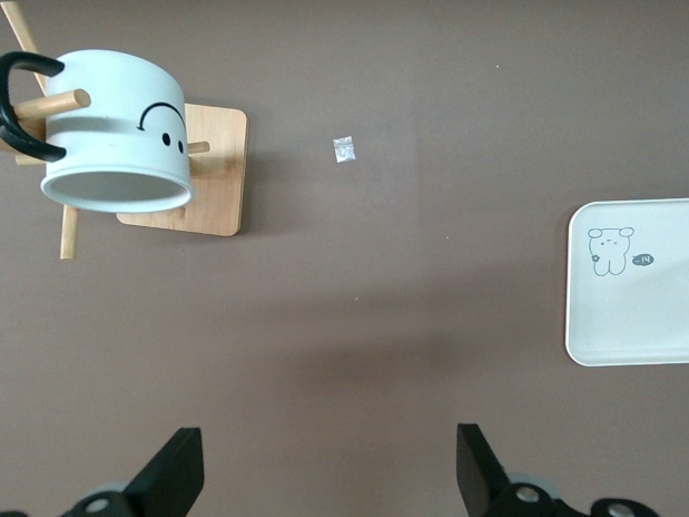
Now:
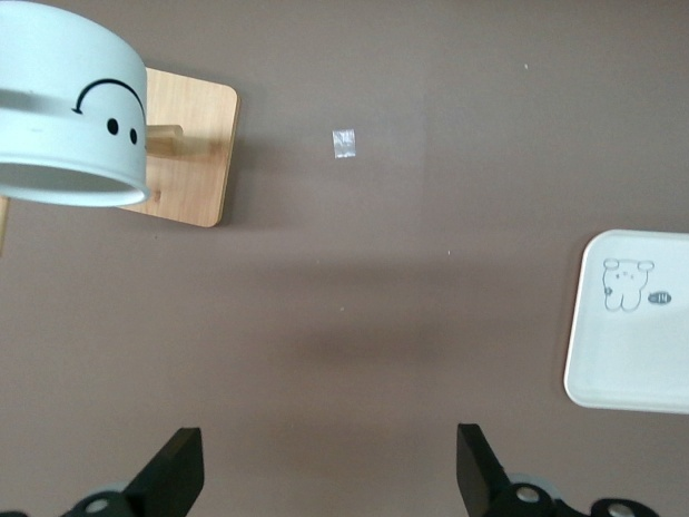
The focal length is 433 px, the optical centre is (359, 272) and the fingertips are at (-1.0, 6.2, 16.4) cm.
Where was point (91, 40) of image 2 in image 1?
[146, 74]
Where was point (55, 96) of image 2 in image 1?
[124, 118]
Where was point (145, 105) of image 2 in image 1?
[186, 124]
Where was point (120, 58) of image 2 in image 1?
[168, 86]
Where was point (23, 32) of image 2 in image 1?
[96, 72]
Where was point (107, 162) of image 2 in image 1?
[164, 166]
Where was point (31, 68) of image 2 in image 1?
[105, 99]
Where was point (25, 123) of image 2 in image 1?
[104, 140]
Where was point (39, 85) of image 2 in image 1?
[112, 111]
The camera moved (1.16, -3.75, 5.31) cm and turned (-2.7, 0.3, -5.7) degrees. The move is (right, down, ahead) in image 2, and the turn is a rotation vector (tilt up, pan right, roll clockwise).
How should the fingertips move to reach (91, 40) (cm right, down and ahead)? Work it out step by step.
In image 1: (146, 74)
Lens distortion: small
Without the rotation = (146, 74) rotated by (2.7, -0.3, 5.7) degrees = (160, 27)
Parallax in x = 160 − 91 = 69 px
Pixels from centre = 160 − 359 = -199 px
Depth = (focal length × move right − pixels from centre × move ahead) / parallax = (433 × 1.16 − (-199) × 5.31) / 69 = (502.28 − (-1056.69)) / 69 = 1558.97 / 69 = 22.6 cm
Right of the camera ≈ -14.2 cm
Down from the camera ≈ -12.2 cm
Offset = (right, down, depth) − fingertips = (-14.2, -12.2, 22.6) − (-1.0, 6.2, 16.4) = (-13.2, -18.4, 6.2) cm
Would the fingertips close on that exact spot? no
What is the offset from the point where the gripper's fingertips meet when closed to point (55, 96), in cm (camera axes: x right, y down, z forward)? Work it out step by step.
In image 1: (124, 118)
Lens distortion: small
Without the rotation = (124, 118) rotated by (2.7, -0.3, 5.7) degrees = (134, 71)
Parallax in x = 134 − 55 = 79 px
Pixels from centre = 134 − 359 = -225 px
Depth = (focal length × move right − pixels from centre × move ahead) / parallax = (433 × 1.16 − (-225) × 5.31) / 79 = (502.28 − (-1194.75)) / 79 = 1697.03 / 79 = 21.5 cm
Right of the camera ≈ -15.4 cm
Down from the camera ≈ -8.8 cm
Offset = (right, down, depth) − fingertips = (-15.4, -8.8, 21.5) − (-1.0, 6.2, 16.4) = (-14.4, -15.0, 5.1) cm
Would the fingertips close on that exact spot? no
